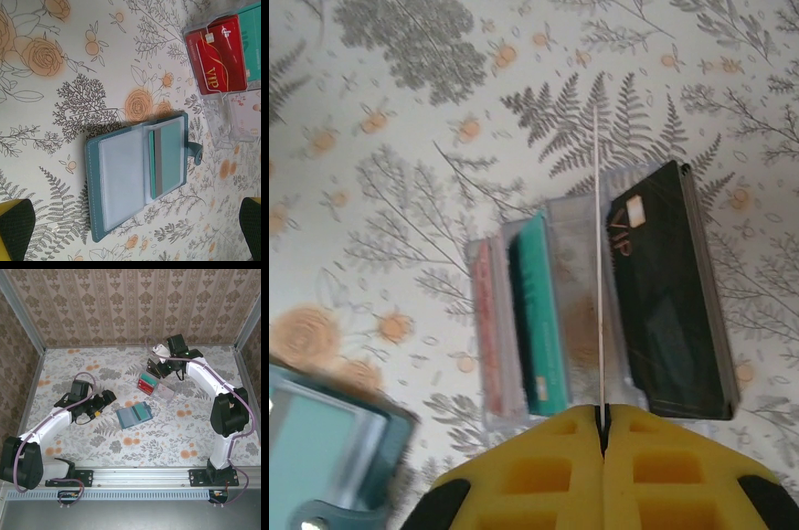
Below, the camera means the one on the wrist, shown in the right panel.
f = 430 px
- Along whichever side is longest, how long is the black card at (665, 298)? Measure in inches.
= 3.4
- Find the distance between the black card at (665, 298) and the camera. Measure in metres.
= 0.153
